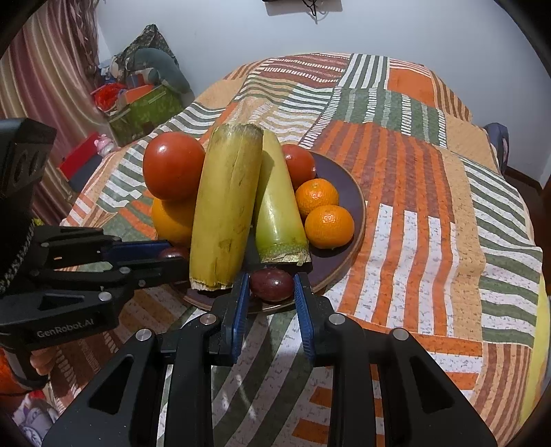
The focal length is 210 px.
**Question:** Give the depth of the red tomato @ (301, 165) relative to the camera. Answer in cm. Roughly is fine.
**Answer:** About 19 cm.

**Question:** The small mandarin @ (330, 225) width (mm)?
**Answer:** About 34 mm.

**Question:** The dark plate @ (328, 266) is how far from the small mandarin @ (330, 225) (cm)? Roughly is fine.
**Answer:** About 3 cm.

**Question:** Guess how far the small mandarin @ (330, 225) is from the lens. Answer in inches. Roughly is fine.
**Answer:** About 5 in.

